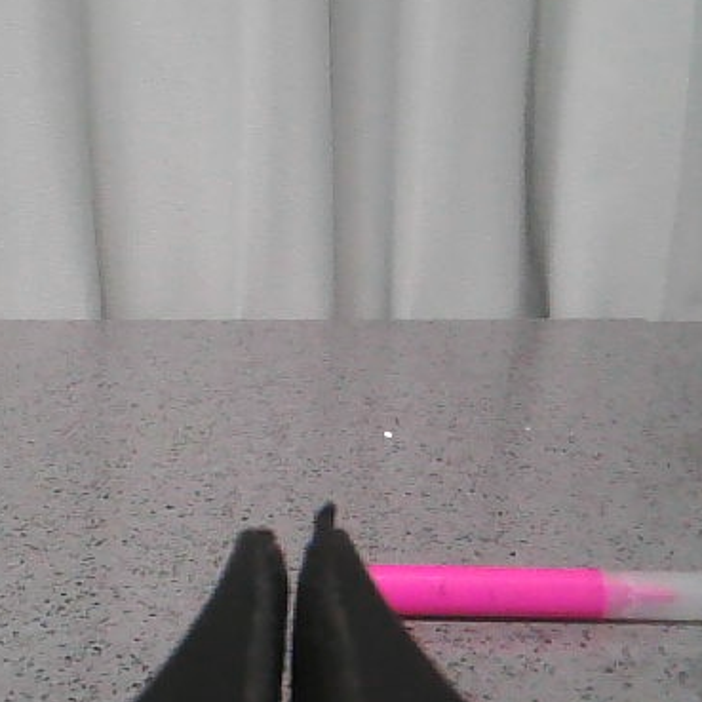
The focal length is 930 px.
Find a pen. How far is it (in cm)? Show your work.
Location: (421, 590)
Edges: (539, 617), (540, 567)
Size in pixels = √((540 − 539)² + (617 − 567)²) = 50 px
Real size ≈ 1.5 cm
Depth = focal length × real size ÷ size in pixels = 930 × 1.5 ÷ 50 = 27.9 cm
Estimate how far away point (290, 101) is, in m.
0.58
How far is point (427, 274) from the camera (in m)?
0.64
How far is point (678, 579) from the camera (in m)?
0.31
